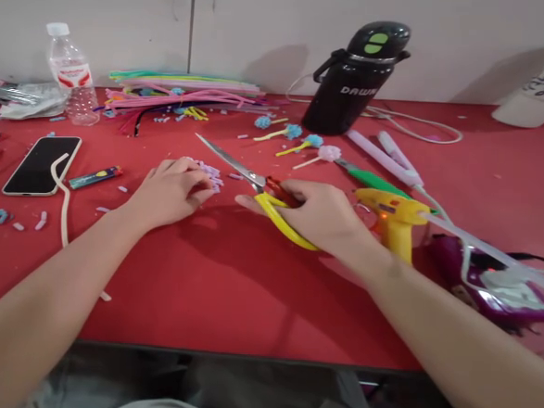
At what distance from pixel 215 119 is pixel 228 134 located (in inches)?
2.69

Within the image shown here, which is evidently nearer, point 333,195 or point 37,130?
point 333,195

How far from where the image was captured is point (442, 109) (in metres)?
0.74

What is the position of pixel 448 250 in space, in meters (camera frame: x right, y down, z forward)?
(0.181, 0.060, 0.425)

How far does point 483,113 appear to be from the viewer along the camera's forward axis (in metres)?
0.77

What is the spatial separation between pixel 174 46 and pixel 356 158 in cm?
43.9

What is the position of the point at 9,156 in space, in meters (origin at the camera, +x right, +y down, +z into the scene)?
(-0.418, -0.090, 0.356)

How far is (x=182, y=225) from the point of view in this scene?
0.37m

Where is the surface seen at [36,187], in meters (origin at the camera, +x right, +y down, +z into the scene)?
(-0.319, -0.018, 0.327)

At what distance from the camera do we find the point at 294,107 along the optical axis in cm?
63.0

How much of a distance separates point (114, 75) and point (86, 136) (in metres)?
0.19

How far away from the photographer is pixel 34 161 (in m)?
0.35

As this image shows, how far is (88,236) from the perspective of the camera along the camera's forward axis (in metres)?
0.26

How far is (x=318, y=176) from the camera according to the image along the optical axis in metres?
0.49

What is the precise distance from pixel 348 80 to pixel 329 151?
15.1 cm

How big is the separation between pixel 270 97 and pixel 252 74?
78 millimetres

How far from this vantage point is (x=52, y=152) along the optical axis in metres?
0.37

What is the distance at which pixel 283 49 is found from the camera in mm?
527

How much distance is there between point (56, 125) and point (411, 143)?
26.07 inches
